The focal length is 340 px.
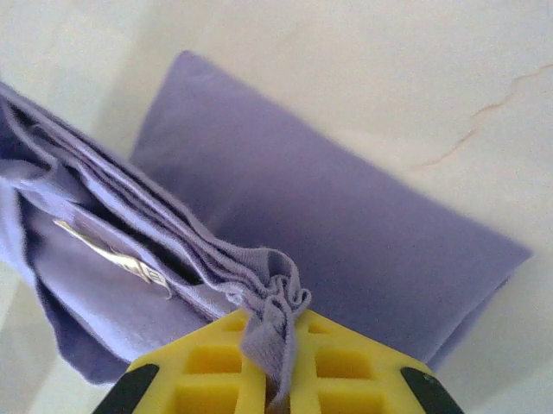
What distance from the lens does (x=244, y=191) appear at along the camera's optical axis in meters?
0.22

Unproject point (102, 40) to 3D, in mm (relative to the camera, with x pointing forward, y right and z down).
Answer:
(320, -164, -158)

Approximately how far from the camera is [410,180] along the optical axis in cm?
17.0

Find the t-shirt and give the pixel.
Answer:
[276,319]

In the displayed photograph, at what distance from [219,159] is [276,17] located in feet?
0.33

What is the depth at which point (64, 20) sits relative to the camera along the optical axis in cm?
36.1

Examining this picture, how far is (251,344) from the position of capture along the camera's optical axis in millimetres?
71

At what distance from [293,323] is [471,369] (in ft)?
0.38

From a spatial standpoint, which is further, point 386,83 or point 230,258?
point 386,83

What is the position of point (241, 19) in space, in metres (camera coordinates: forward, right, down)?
(0.235, -0.023, -0.131)

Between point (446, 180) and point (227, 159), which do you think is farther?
point (227, 159)

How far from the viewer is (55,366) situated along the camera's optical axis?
313 millimetres

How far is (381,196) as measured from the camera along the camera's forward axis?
17.7 cm

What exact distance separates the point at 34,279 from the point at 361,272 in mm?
164

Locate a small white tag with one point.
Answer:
(129, 264)

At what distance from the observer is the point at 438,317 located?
15.8cm

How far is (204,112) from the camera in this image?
9.65 inches

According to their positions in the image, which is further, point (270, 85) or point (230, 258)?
point (270, 85)

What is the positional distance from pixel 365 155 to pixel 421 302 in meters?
0.08
